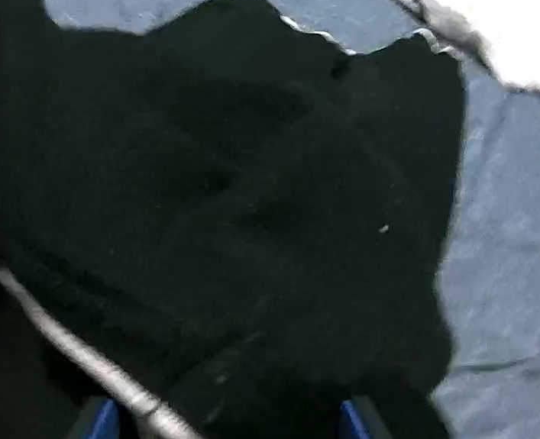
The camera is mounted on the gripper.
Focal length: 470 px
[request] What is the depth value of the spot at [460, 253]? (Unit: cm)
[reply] 30.5 cm
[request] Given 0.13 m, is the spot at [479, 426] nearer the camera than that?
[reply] nope
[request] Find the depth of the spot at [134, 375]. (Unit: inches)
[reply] 4.2 in
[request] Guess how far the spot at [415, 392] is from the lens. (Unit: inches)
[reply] 5.3 in
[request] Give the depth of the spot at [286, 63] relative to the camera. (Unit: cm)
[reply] 36.1 cm
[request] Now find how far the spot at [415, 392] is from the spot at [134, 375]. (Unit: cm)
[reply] 8.6 cm
